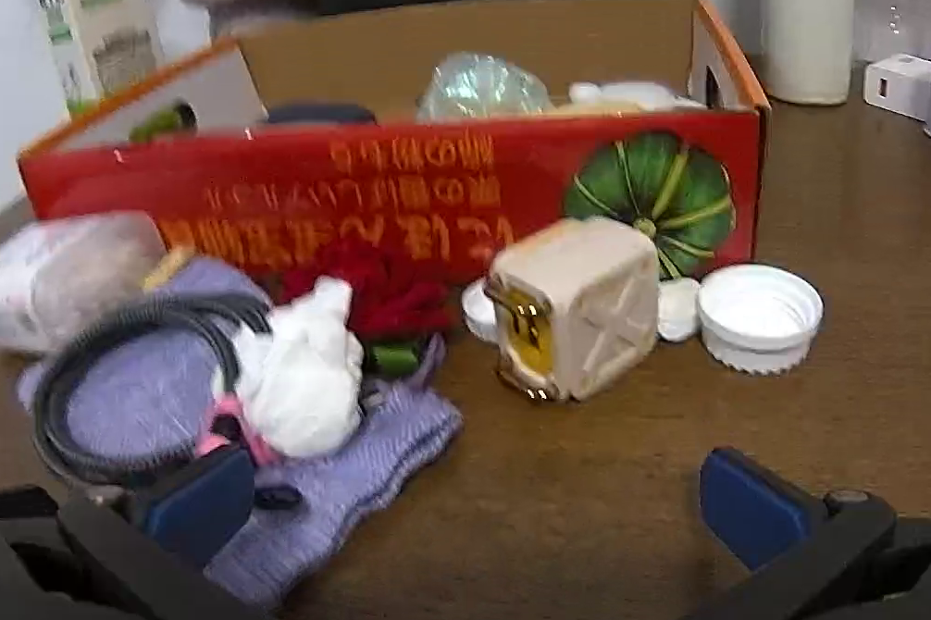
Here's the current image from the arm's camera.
If a divider is placed between the white tissue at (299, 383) and the beige charger cube at (571, 291), on which side of it in the image does the beige charger cube at (571, 291) end up, left or right? right
If this image were rotated 180 degrees, on which side of the white tissue would the beige charger cube at (571, 291) be, right or left? left
